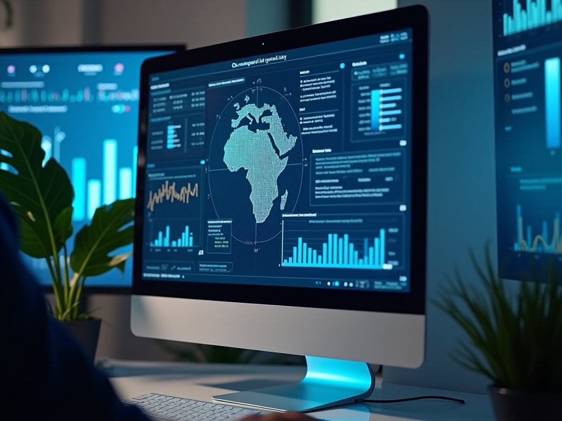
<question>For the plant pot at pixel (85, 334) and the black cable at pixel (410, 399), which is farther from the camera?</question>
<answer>the plant pot</answer>
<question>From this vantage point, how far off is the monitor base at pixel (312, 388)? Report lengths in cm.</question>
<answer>about 116.9 centimeters</answer>
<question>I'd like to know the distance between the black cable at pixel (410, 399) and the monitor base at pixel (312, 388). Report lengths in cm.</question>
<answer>about 12.8 centimeters</answer>
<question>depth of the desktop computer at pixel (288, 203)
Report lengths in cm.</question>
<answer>about 114.0 centimeters</answer>
